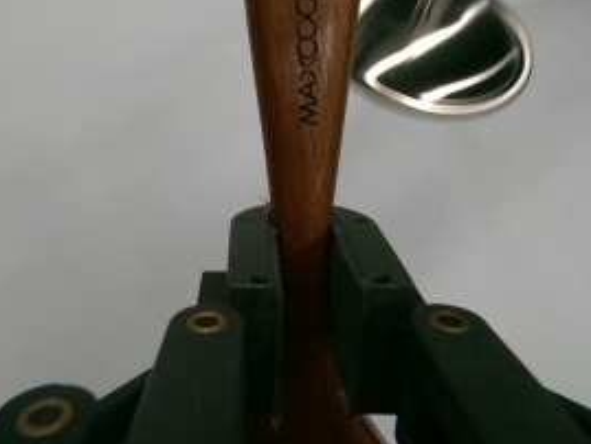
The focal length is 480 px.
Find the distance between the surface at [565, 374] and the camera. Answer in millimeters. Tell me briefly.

From the viewpoint of this photo, the surface at [565, 374] is 224 mm away.

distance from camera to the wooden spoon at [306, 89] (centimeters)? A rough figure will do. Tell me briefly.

The estimated depth of the wooden spoon at [306, 89] from the camera is 9 cm.

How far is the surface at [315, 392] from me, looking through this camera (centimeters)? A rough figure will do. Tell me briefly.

In camera coordinates, the surface at [315, 392] has a depth of 10 cm.

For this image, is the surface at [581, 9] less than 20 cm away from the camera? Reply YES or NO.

NO.

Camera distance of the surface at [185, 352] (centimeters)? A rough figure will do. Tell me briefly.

The distance from the camera to the surface at [185, 352] is 6 cm.

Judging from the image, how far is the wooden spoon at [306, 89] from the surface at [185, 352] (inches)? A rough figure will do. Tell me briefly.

From the wooden spoon at [306, 89] to the surface at [185, 352] it is 2 in.

